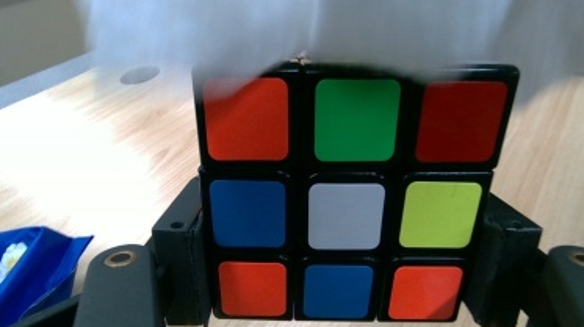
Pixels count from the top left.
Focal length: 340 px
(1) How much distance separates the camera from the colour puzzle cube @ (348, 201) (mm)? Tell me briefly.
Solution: The camera is separated from the colour puzzle cube @ (348, 201) by 74 mm.
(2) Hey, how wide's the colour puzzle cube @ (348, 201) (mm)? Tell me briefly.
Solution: In reality, the colour puzzle cube @ (348, 201) is 61 mm wide.
